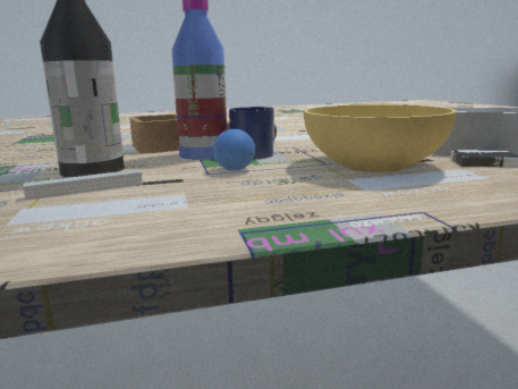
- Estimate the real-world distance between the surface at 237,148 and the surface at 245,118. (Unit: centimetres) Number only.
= 8
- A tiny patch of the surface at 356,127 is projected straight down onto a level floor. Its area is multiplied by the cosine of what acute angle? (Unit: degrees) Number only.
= 83
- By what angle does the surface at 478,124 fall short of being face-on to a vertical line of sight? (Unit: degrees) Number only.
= 90
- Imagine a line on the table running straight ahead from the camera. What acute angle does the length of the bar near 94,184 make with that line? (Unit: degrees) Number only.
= 64
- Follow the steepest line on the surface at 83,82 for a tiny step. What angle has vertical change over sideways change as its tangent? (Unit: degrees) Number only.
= 90
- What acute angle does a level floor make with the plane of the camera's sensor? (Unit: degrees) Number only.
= 73
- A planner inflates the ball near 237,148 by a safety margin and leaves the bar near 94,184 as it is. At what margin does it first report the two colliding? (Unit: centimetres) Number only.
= 8
